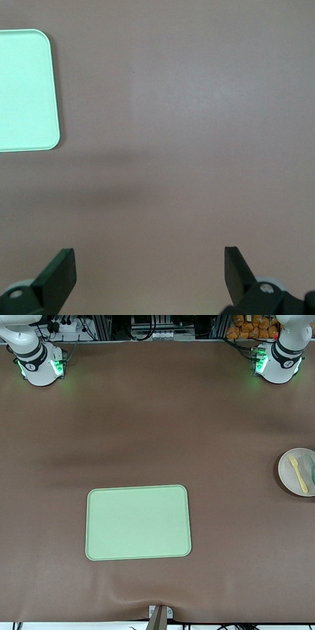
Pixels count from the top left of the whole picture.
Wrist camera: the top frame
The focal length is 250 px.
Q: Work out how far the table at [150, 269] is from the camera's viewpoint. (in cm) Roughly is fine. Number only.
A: 66
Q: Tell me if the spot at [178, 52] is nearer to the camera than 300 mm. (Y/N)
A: N.
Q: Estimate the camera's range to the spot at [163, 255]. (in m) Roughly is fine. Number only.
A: 0.65
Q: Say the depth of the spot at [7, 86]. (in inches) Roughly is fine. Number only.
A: 23
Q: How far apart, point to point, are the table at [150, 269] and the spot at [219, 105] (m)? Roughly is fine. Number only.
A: 0.45
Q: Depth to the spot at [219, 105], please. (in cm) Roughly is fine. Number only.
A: 59
